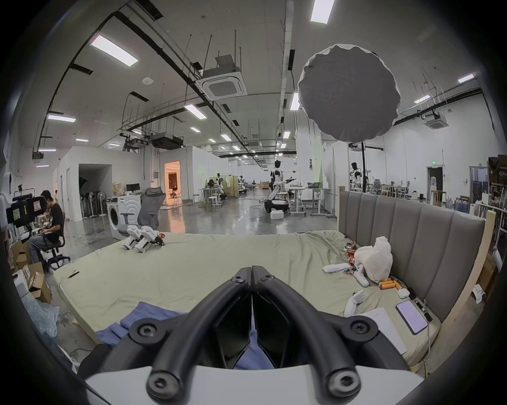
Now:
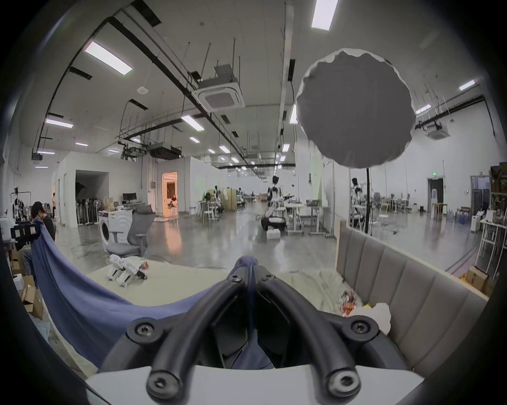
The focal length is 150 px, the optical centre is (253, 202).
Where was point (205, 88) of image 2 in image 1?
[209, 77]
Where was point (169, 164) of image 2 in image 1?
[172, 154]
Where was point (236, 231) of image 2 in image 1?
[240, 216]
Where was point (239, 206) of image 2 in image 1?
[241, 193]
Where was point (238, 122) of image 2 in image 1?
[239, 111]
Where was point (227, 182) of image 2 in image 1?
[228, 171]
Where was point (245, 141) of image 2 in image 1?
[246, 130]
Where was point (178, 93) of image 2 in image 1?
[181, 84]
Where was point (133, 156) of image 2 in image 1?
[135, 147]
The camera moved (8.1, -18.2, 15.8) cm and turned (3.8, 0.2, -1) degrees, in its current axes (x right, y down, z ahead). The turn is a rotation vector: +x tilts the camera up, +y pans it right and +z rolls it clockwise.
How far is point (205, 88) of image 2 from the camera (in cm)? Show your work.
Same point in image 1: (209, 77)
Lens distortion: too large to triangulate
Depth by eye ≈ 244.2 cm
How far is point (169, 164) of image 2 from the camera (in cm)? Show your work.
Same point in image 1: (172, 154)
Lens distortion: too large to triangulate
Depth by eye ≈ 691.3 cm
